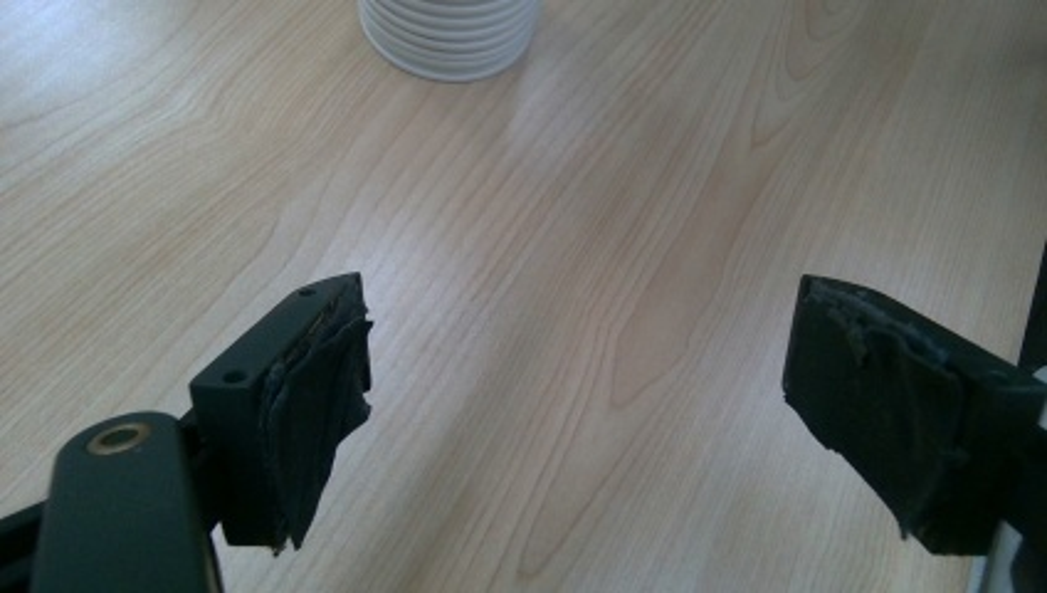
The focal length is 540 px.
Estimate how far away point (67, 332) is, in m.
0.160
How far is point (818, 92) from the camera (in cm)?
23.9
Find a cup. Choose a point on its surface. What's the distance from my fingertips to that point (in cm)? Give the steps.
Where the fingertips would meet: at (571, 306), depth ≈ 11.2 cm
Cup: at (453, 40), depth ≈ 19.4 cm
Ahead = object depth - fingertip depth = 19.4 - 11.2 = 8.2 cm
Right of the fingertips ≈ -3.5 cm
Down from the fingertips ≈ -9.5 cm
Total distance = √(ahead² + right² + down²) = √(8.2² + (-3.5)² + (-9.5)²) = 13.0 cm
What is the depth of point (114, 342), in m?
0.161
